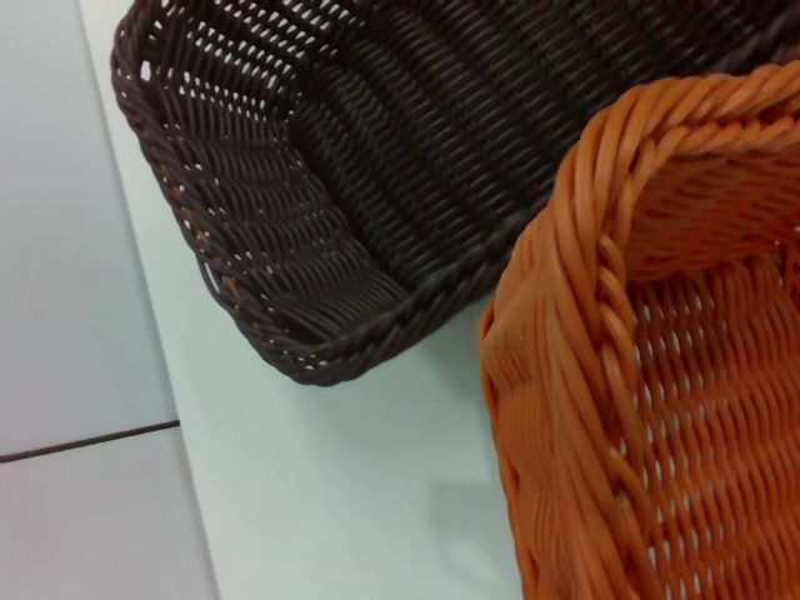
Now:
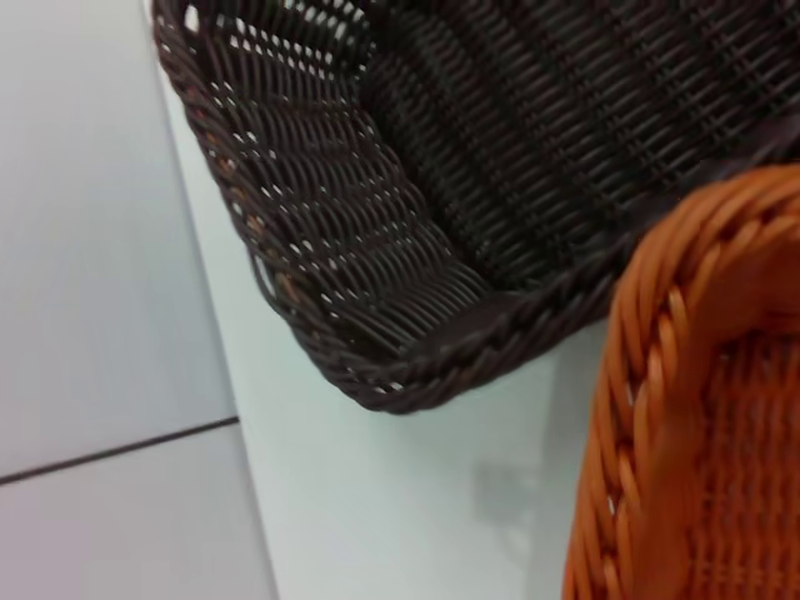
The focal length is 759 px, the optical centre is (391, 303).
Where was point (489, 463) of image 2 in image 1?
[407, 443]
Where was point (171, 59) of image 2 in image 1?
[128, 103]
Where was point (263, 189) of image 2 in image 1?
[209, 209]
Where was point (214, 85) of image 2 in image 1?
[166, 126]
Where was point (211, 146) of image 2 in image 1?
[164, 174]
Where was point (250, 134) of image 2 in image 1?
[198, 165]
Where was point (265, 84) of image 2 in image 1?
[209, 125]
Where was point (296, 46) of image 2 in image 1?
[235, 94]
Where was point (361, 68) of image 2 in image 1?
[290, 112]
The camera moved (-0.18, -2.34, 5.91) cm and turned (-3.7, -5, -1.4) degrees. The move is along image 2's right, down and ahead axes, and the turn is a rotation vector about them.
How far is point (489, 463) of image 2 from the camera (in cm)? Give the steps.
Match in image 1: (407, 443)
Lens distortion: small
Corrected for the turn = (407, 443) rotated by (3.7, 5, 1.4) degrees = (470, 395)
Disparity in y = 395 - 463 = -68 px
Pixels from centre = 395 - 303 = 92 px
Depth = (focal length * move down - pixels from centre * move ahead) / disparity = (759 * (-2.34) - 92 * 5.91) / (-68) = (-1776.06 - 543.72) / (-68) = -2319.78 / (-68) = 34.1 cm
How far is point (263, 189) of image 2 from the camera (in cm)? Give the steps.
Match in image 1: (209, 209)
Lens distortion: small
Corrected for the turn = (209, 209) rotated by (3.7, 5, 1.4) degrees = (279, 157)
Disparity in y = 157 - 189 = -32 px
Pixels from centre = 157 - 303 = -146 px
Depth = (focal length * move down - pixels from centre * move ahead) / disparity = (759 * (-2.34) - (-146) * 5.91) / (-32) = (-1776.06 - (-862.86)) / (-32) = -913.2 / (-32) = 28.5 cm
